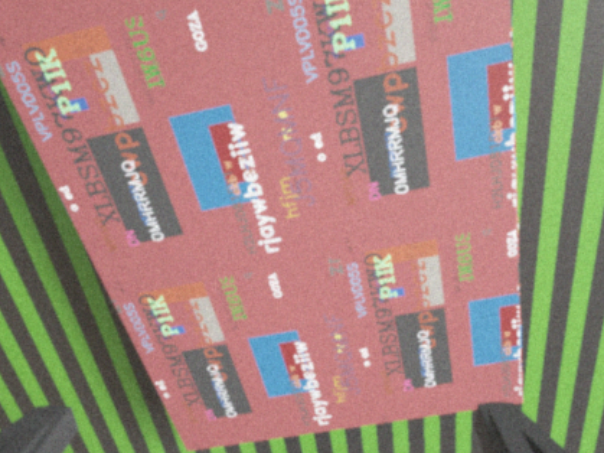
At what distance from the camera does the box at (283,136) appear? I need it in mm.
~142mm
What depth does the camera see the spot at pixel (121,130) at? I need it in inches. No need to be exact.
~6in
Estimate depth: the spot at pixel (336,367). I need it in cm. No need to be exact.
~18cm
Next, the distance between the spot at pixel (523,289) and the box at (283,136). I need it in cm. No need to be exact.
~12cm
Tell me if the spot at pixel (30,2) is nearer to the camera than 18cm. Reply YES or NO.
YES
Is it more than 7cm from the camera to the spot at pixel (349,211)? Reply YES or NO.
YES
